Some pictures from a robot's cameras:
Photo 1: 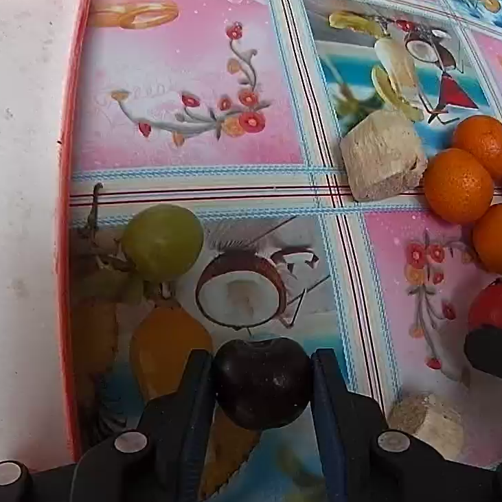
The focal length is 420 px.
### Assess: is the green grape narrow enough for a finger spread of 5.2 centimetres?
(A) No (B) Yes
(B) Yes

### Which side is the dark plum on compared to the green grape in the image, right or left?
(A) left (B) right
(B) right

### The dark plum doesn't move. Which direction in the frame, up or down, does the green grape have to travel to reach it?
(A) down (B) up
(A) down

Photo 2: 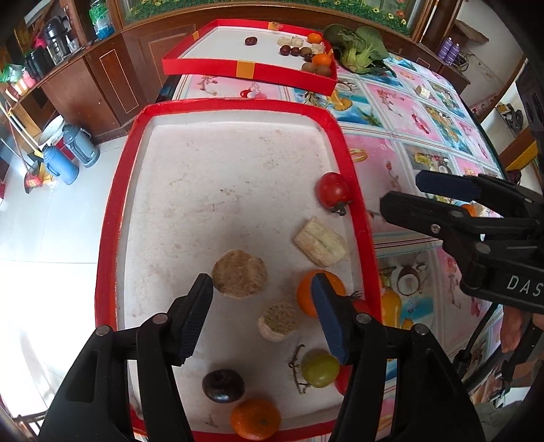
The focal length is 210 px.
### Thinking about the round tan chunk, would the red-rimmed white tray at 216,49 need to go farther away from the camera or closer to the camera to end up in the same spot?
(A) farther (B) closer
(B) closer

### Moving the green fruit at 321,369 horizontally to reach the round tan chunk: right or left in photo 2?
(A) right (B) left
(B) left

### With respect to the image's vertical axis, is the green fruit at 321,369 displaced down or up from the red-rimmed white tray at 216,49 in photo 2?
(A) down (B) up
(A) down

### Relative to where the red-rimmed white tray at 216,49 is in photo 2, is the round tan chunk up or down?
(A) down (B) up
(A) down

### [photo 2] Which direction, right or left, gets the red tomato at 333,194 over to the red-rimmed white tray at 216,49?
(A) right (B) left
(B) left

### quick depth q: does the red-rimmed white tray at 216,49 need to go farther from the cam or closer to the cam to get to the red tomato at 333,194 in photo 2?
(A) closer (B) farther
(A) closer

